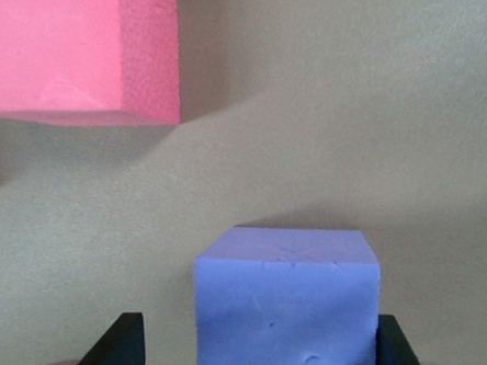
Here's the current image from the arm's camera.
> Would you say the purple block at 286,334 is left or right of the gripper?
Right
> Based on the hand-eye camera, up or down to aim at the purple block at 286,334?
Up
